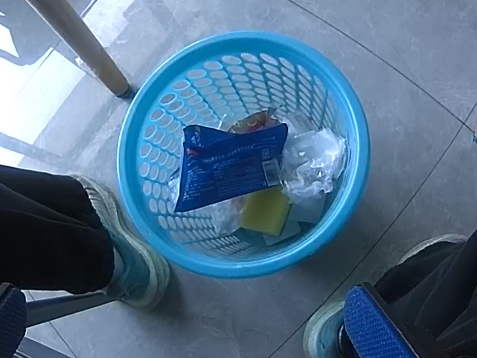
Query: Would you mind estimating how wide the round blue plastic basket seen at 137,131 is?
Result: I'd say 27.1cm.
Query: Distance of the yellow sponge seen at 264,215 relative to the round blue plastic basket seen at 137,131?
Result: It comes to 19.4cm.
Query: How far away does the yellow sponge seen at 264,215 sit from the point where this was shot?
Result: Roughly 50.8cm from the viewpoint.
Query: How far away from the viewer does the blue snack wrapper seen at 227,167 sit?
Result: Maybe 48.5cm.
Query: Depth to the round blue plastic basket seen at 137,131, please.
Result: It's about 46.6cm away.
